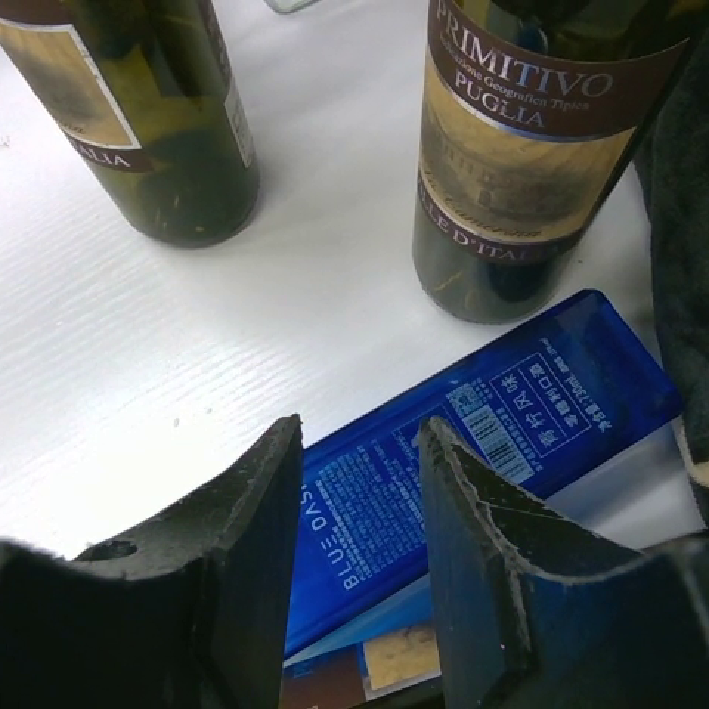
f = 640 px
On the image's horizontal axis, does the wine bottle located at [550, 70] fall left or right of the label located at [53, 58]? right
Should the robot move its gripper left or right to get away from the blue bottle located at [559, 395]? left
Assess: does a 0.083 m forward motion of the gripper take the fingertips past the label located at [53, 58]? No
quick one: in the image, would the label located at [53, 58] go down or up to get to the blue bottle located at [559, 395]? down
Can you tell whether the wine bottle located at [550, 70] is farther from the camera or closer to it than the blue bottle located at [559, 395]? closer
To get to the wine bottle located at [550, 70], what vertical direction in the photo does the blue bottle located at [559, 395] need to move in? up
